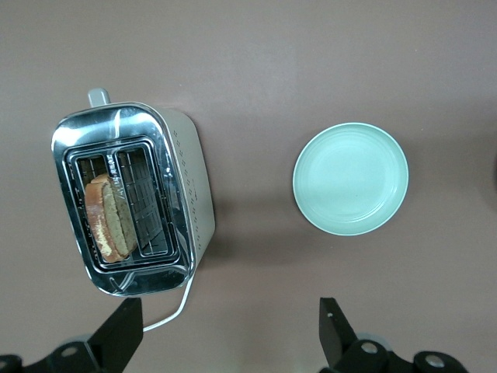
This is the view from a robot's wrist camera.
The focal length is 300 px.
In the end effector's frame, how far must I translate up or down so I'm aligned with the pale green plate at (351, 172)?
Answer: 60 mm up
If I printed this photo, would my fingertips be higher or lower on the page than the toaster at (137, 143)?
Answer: lower
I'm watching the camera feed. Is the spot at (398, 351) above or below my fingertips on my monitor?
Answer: below
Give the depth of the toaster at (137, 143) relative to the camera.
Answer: 359 mm
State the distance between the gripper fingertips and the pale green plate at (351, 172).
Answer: 424 mm
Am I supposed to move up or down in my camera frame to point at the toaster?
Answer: up
